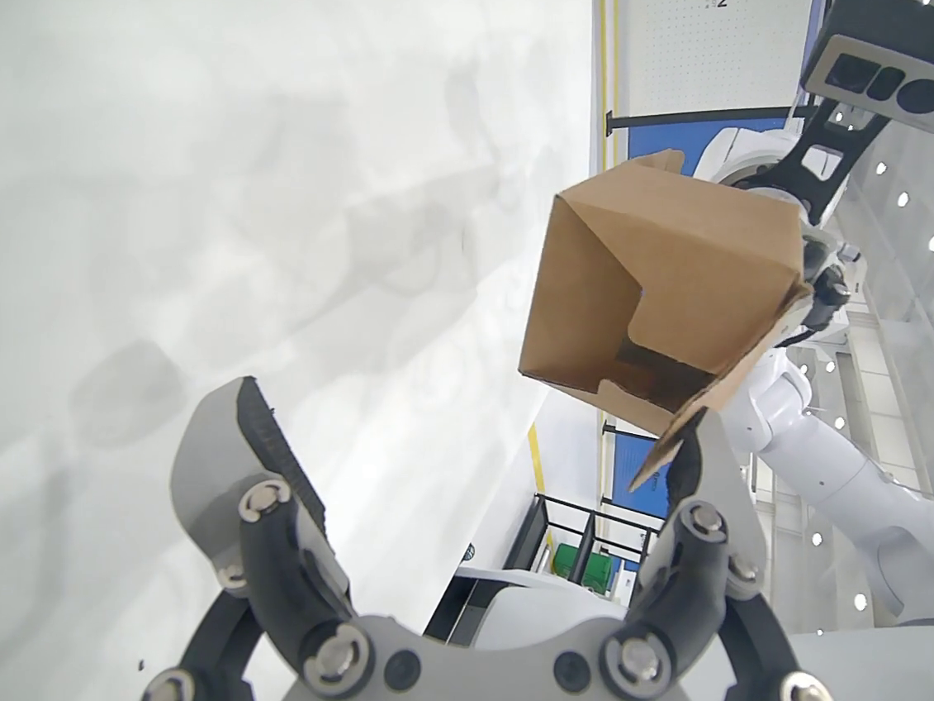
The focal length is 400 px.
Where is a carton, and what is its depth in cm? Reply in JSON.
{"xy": [667, 280], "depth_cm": 12.8}
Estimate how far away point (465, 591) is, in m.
0.666
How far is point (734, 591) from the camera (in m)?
0.077
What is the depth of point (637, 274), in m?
0.132
